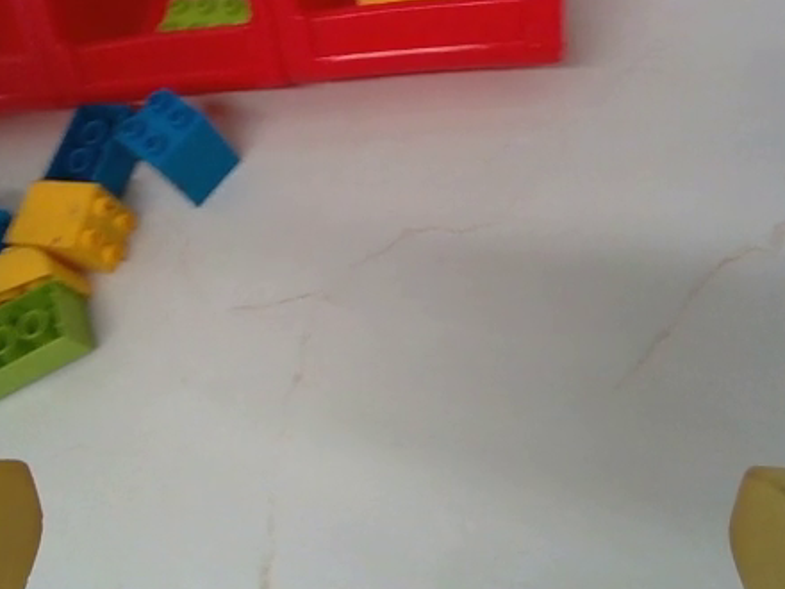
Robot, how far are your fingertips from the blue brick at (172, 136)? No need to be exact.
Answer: about 10 inches
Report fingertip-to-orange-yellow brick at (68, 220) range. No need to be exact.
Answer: about 10 inches
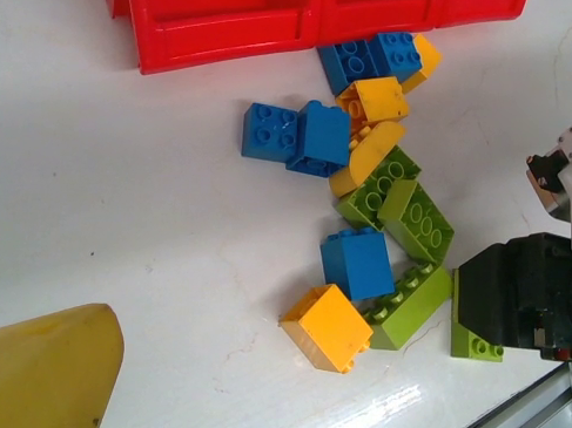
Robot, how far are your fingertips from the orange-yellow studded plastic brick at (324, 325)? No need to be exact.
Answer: about 7 inches
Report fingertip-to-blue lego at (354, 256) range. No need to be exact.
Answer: about 8 inches
